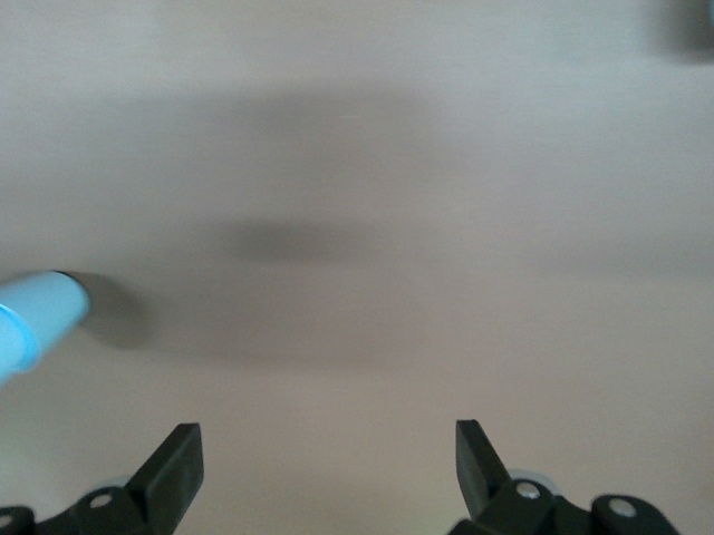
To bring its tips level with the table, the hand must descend 248 millimetres.
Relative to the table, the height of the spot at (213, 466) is 0 millimetres.
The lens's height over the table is 373 millimetres.
